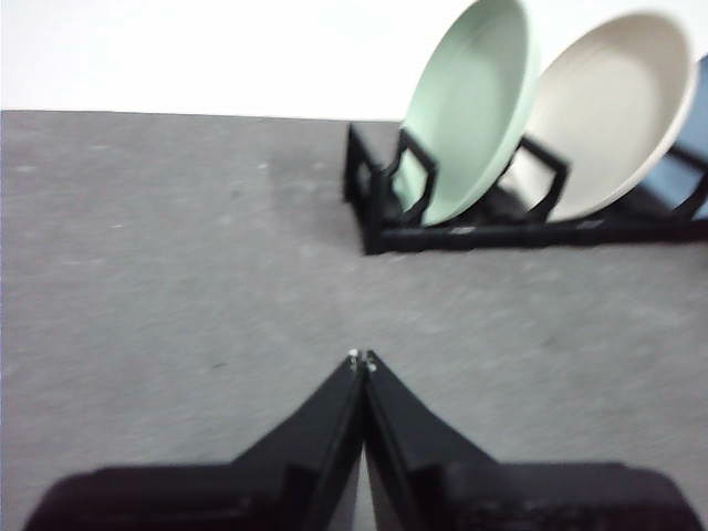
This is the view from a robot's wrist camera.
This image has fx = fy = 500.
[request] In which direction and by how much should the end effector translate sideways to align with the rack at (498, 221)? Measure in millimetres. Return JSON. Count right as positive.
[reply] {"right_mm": 126}
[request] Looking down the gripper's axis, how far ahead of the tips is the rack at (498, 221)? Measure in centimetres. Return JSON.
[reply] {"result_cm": 33.5}
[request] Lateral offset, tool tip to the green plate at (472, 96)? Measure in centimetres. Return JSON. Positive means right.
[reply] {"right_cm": 10.0}
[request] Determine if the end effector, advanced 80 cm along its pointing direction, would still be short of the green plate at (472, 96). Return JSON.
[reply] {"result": false}
